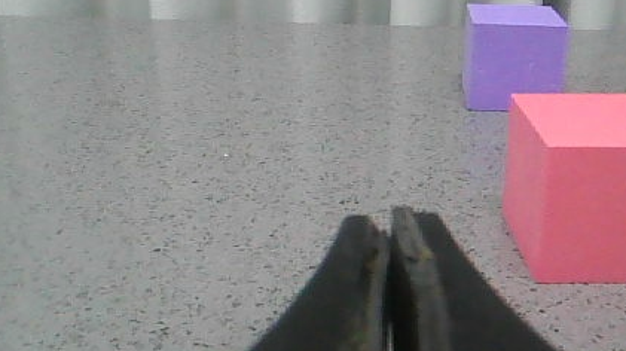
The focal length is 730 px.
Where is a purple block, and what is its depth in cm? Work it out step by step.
Pixel: (516, 43)
Opposite edges: (465, 56), (564, 59)
Size in the image = √((564 − 465)² + (59 − 56)²) = 99 px
True size ≈ 6.4 cm
Distance = focal length × true size ÷ size in the image = 730 × 6.4 ÷ 99 = 47.2 cm
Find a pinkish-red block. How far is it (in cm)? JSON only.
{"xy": [599, 167], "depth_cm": 27.9}
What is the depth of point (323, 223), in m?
0.336
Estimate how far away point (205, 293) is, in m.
0.283
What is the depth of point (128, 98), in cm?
48.9
